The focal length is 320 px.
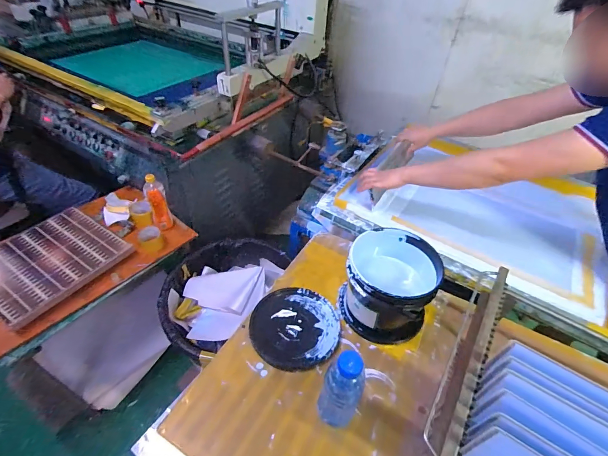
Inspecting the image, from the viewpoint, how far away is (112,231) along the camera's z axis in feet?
3.972

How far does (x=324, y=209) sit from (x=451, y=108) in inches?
48.61

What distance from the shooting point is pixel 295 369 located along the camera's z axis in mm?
703

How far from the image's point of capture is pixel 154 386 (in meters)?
1.373

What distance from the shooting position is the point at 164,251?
4.118ft

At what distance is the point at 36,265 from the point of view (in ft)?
3.374

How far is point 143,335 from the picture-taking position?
4.633ft

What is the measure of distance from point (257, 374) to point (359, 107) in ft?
6.173

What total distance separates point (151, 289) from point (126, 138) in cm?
67.9

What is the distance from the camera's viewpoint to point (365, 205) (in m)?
1.121

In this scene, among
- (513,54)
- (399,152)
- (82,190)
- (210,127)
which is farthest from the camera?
(82,190)

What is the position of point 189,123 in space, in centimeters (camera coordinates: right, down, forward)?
(-43.6, -40.0, 123.0)

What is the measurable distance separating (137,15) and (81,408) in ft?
7.674

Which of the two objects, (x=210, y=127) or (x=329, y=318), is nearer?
(x=329, y=318)

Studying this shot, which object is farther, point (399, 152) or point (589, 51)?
point (399, 152)

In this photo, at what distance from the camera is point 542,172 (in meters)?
0.762

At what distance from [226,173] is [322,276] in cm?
78.9

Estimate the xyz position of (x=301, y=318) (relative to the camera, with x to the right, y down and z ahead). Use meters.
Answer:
(-0.006, 0.225, 0.803)

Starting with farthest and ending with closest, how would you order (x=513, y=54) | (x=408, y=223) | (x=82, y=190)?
(x=82, y=190) > (x=513, y=54) > (x=408, y=223)

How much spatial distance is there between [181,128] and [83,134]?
1.936ft

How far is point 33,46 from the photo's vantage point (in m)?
1.580

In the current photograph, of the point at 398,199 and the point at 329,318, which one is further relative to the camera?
the point at 398,199

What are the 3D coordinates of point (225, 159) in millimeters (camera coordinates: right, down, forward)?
(-349, -304, 1433)
